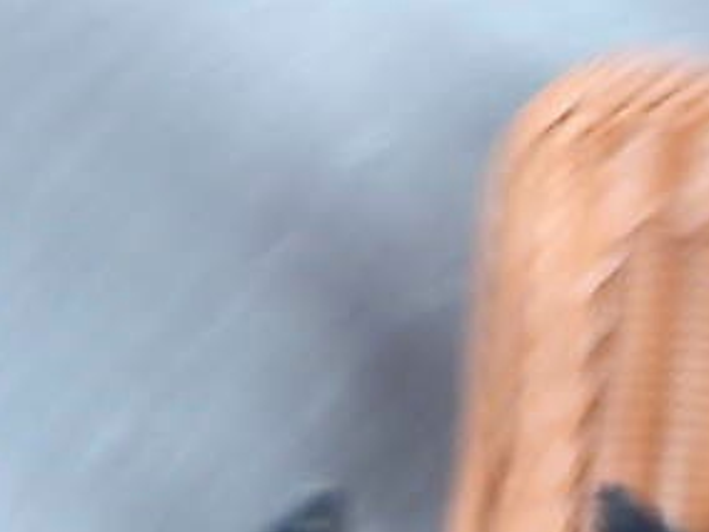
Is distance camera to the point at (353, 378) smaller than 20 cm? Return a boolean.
False
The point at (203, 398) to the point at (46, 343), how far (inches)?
About 3.0 in.
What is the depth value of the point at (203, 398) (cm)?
Approximately 47.7 cm.
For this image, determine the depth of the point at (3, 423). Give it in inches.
The depth is 19.6 in.
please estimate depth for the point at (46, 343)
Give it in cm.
Maybe 50.3 cm.
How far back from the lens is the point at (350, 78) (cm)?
The camera is 50.1 cm from the point at (350, 78).
